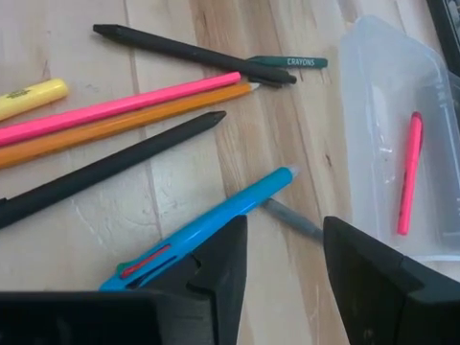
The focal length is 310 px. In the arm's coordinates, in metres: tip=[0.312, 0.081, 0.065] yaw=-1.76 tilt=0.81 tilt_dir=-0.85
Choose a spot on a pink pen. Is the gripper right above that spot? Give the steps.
Pink pen: at (407, 172)
Going straight down, the gripper lands at: (195, 237)
Offset right in the image ≈ 0.209 m
Offset up in the image ≈ 0.067 m
Image right, in the arm's axes = (cos(yaw), sin(yaw)) = (cos(-1.76), sin(-1.76)) = (-0.188, -0.982)
Image up, in the arm's axes = (-sin(yaw), cos(yaw)) = (0.982, -0.188)
Move = offset right × image right + offset up × image up = 0.209 × (-0.188, -0.982) + 0.067 × (0.982, -0.188) = (0.027, -0.218) m
Goal = tip + move = (0.312, 0.081) + (0.027, -0.218) = (0.339, -0.137) m
Distance to move = √(0.027² + (-0.218)²) = 0.220 m
Lined up (within 0.02 m)? 0.220 ≥ 0.02, so no
